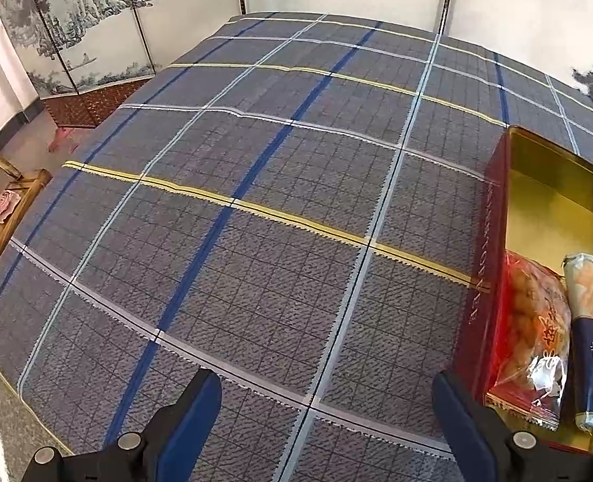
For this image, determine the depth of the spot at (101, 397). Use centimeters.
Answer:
It's about 16.5 cm away.
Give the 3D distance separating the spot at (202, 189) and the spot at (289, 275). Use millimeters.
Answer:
I get 108 mm.
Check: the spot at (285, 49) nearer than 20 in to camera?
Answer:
yes
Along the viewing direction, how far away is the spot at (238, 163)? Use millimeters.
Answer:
About 267 mm from the camera.
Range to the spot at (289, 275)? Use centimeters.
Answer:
Estimated at 20.4 cm.
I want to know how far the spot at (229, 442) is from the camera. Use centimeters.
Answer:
The spot at (229, 442) sits about 14.9 cm away.
